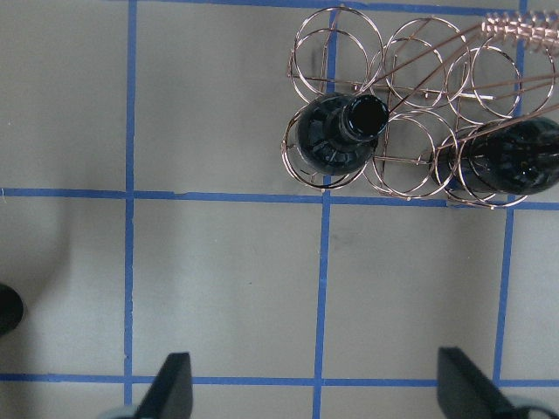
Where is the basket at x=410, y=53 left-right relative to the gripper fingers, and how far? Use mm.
Something like 146 millimeters right.
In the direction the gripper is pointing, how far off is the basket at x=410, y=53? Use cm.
Around 36.0 centimeters forward.
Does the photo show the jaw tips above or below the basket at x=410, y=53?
The jaw tips appear below the basket at x=410, y=53 in the photo.
